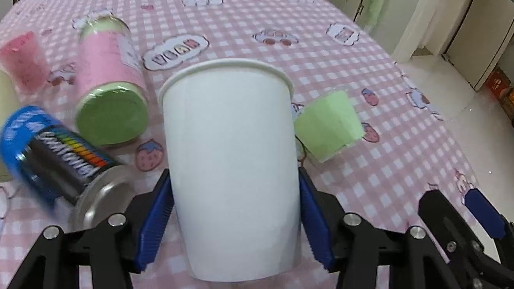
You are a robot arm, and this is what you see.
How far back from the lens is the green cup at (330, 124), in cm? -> 17.6
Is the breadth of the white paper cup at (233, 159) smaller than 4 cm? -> No
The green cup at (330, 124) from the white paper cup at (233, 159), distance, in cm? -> 11.4
